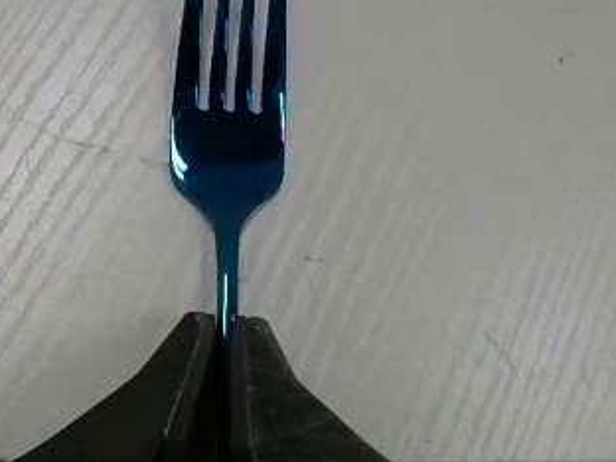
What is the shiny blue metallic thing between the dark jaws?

It is a fork with a blue metallic finish.

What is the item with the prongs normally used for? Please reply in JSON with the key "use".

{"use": "picking up and eating food"}

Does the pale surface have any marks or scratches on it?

Yes, a few faint ones.

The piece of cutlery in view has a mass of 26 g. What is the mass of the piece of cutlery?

The piece of cutlery has a mass of 26 g.

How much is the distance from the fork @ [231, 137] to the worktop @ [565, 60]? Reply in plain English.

About 3.1 inches apart.

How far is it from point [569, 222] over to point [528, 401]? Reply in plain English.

About 1.6 inches.

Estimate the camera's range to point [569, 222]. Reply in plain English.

Looks like 6.7 inches.

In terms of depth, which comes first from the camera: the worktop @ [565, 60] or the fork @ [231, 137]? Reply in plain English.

The fork, by the look of it.

